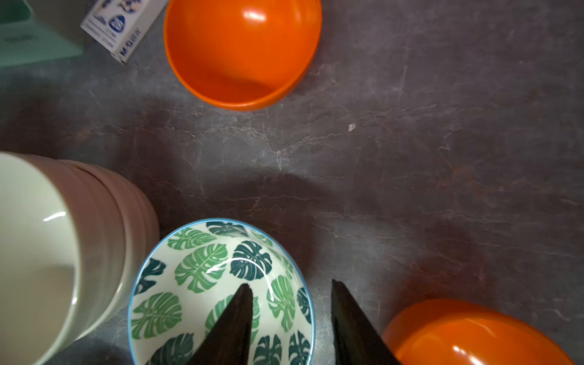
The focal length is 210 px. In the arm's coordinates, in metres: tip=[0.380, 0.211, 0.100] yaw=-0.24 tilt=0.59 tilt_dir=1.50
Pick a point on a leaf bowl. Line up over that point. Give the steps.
Leaf bowl: at (217, 254)
Spot straight below the gripper: (295, 273)
Error right in the image: about -0.069 m
Error up in the image: about 0.001 m
Image right, in the arm's axes = (cos(yaw), sin(yaw)) = (cos(-0.24), sin(-0.24)) = (0.971, -0.238)
Image up, in the arm's axes = (-sin(yaw), cos(yaw)) = (0.238, 0.971)
Move = error right * image right + error up * image up = -0.069 * (0.971, -0.238) + 0.001 * (0.238, 0.971) = (-0.067, 0.017) m
Target = tip + move = (0.380, 0.211) + (-0.067, 0.017) = (0.313, 0.228) m
Distance to move = sqrt((-0.067)^2 + 0.017^2) = 0.069 m
Lined up already (within 0.02 m)? 0.069 >= 0.02, so no
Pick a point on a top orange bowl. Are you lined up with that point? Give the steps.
Top orange bowl: at (240, 46)
Spot straight below the gripper: (295, 273)
Error right in the image: about -0.053 m
Error up in the image: about 0.172 m
Image right, in the arm's axes = (cos(yaw), sin(yaw)) = (cos(-0.24), sin(-0.24)) = (0.971, -0.238)
Image up, in the arm's axes = (-sin(yaw), cos(yaw)) = (0.238, 0.971)
Move = error right * image right + error up * image up = -0.053 * (0.971, -0.238) + 0.172 * (0.238, 0.971) = (-0.011, 0.180) m
Target = tip + move = (0.380, 0.211) + (-0.011, 0.180) = (0.369, 0.391) m
Distance to move = sqrt((-0.011)^2 + 0.180^2) = 0.180 m
Lined up (within 0.02 m)? 0.180 >= 0.02, so no
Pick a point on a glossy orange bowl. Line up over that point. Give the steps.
Glossy orange bowl: at (491, 338)
Spot straight below the gripper: (295, 273)
Error right in the image: about 0.119 m
Error up in the image: about -0.036 m
Image right, in the arm's axes = (cos(yaw), sin(yaw)) = (cos(-0.24), sin(-0.24)) = (0.971, -0.238)
Image up, in the arm's axes = (-sin(yaw), cos(yaw)) = (0.238, 0.971)
Move = error right * image right + error up * image up = 0.119 * (0.971, -0.238) + (-0.036) * (0.238, 0.971) = (0.107, -0.063) m
Target = tip + move = (0.380, 0.211) + (0.107, -0.063) = (0.487, 0.148) m
Distance to move = sqrt(0.107^2 + (-0.063)^2) = 0.124 m
Lined up already (within 0.02 m)? 0.124 >= 0.02, so no
